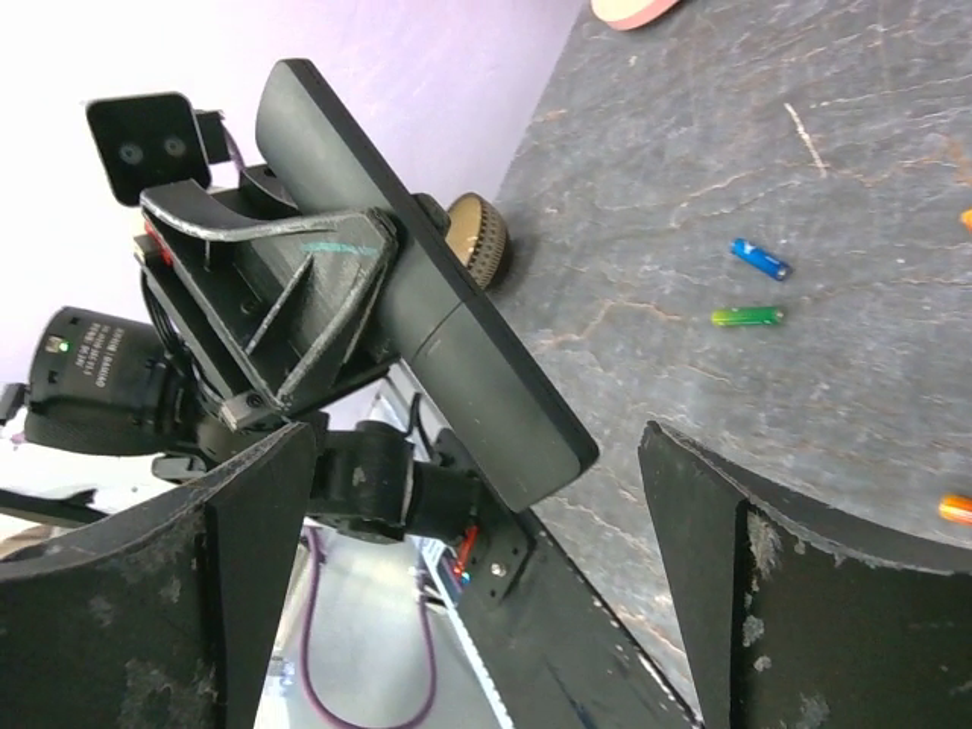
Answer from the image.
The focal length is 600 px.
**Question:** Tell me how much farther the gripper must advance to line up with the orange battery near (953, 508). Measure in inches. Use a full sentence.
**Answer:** The approach-axis offset between the TCP and the orange battery near (953, 508) is 0.9 inches.

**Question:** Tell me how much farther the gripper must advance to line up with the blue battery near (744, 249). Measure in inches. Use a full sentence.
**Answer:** The approach-axis offset between the TCP and the blue battery near (744, 249) is 7.8 inches.

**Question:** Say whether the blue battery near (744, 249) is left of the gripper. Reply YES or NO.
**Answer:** NO

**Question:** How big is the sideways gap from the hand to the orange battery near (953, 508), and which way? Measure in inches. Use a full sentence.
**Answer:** The lateral move that lines the hand up with the orange battery near (953, 508) is 7.5 inches right.

